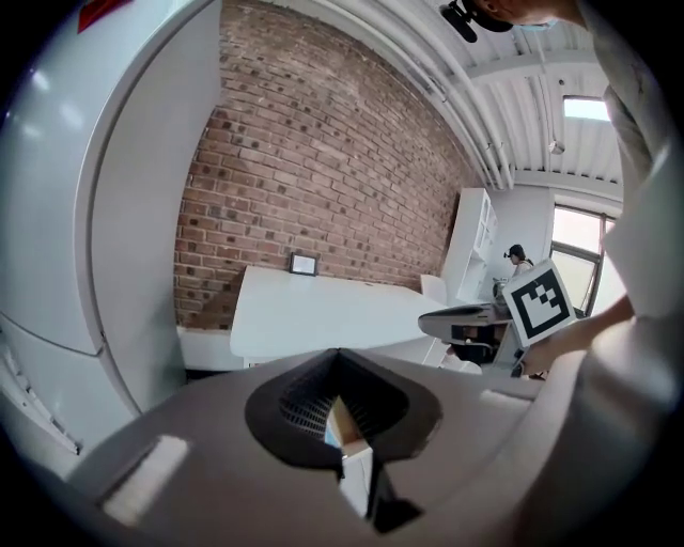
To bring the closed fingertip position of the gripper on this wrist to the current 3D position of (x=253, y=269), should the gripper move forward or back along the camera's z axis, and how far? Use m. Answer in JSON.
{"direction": "forward", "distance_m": 0.604}

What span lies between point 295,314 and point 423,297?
3.501 ft

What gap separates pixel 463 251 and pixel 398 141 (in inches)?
47.84

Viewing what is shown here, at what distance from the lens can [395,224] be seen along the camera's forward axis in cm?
116.6

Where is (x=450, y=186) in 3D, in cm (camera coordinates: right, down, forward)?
(120.4, -93.2, 142.7)

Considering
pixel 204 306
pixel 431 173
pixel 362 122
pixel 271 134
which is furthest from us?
pixel 431 173

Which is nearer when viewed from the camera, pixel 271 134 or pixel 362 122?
pixel 271 134

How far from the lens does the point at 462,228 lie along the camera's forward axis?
4.719ft

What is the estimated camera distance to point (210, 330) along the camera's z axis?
720mm

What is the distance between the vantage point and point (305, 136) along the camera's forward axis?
27.07 inches

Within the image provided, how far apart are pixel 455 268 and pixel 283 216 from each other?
166.4cm

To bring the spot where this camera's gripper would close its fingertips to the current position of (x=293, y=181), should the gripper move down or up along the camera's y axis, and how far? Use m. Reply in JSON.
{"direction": "up", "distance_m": 0.516}

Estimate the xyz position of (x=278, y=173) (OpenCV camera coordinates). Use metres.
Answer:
(-0.297, -0.485, 0.693)

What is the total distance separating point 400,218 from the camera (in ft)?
3.833

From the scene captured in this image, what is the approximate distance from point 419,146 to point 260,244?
1.444 metres

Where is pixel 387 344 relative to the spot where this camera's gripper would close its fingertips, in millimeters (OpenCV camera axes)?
(126, 148, 307)

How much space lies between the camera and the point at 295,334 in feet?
1.137

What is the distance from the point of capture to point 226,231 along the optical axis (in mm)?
657

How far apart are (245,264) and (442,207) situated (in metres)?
1.801

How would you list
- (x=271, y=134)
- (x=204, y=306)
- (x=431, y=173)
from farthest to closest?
(x=431, y=173)
(x=204, y=306)
(x=271, y=134)

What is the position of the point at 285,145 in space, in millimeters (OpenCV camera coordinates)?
(-265, -632, 664)

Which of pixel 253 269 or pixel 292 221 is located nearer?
pixel 253 269

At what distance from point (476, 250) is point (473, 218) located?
13.31 inches

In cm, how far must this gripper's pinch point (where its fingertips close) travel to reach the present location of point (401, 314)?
63.8

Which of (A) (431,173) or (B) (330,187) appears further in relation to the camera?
(A) (431,173)

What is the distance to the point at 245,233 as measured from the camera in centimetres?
70.4

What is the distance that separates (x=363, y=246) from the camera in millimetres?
1070
